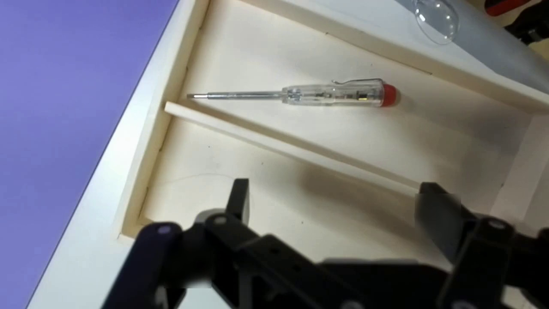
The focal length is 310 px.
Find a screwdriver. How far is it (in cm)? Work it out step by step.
Position in the image: (334, 95)
Edge pixels: (207, 92), (396, 92)
Size in the image = 396 - 207 = 189 px
Physical size ≈ 13.0 cm
Distance = focal length * physical size / size in the image = 310 * 13.0 / 189 = 21.3 cm
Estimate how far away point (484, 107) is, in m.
0.228
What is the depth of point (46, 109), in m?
0.214
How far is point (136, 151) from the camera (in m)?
0.201
